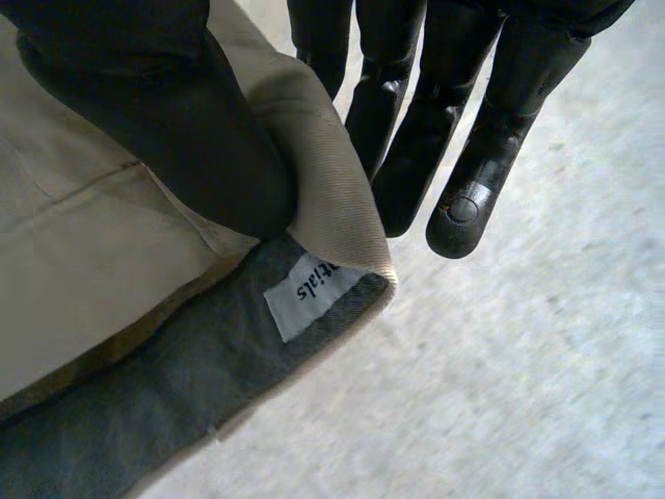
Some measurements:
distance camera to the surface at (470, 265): 774 mm
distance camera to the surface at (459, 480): 693 mm
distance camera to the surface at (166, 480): 689 mm
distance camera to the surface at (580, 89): 858 mm
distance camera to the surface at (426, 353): 738 mm
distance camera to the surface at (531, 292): 765 mm
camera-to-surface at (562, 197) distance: 806 mm
